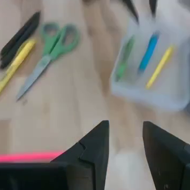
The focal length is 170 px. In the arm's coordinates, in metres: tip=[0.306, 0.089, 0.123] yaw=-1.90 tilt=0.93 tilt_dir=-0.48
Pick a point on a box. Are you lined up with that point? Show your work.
Box: pixel (153, 69)
Where the gripper would land if lowered straight down: (96, 167)
Offset right in the picture ≈ 0.104 m
Offset up in the picture ≈ 0.187 m
Picture right, in the arm's axes = (cos(yaw), sin(yaw)) = (cos(-1.90), sin(-1.90)) = (-0.323, -0.946)
Picture up, in the arm's axes = (-sin(yaw), cos(yaw)) = (0.946, -0.323)
Move = offset right × picture right + offset up × picture up = 0.104 × (-0.323, -0.946) + 0.187 × (0.946, -0.323) = (0.143, -0.159) m
New position = tip + move = (0.306, 0.089) + (0.143, -0.159) = (0.449, -0.070) m
Distance to move = √(0.143² + (-0.159)²) = 0.214 m
Lined up (within 0.02 m)? 0.214 ≥ 0.02, so no
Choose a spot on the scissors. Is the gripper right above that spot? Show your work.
Scissors: pixel (47, 51)
Where the gripper would land if lowered straight down: (96, 167)
Offset right in the picture ≈ -0.099 m
Offset up in the picture ≈ 0.193 m
Picture right, in the arm's axes = (cos(yaw), sin(yaw)) = (cos(-1.90), sin(-1.90)) = (-0.323, -0.946)
Picture up, in the arm's axes = (-sin(yaw), cos(yaw)) = (0.946, -0.323)
Move = offset right × picture right + offset up × picture up = -0.099 × (-0.323, -0.946) + 0.193 × (0.946, -0.323) = (0.215, 0.031) m
New position = tip + move = (0.306, 0.089) + (0.215, 0.031) = (0.521, 0.120) m
Distance to move = √(0.215² + 0.031²) = 0.217 m
Lined up (within 0.02 m)? 0.217 ≥ 0.02, so no
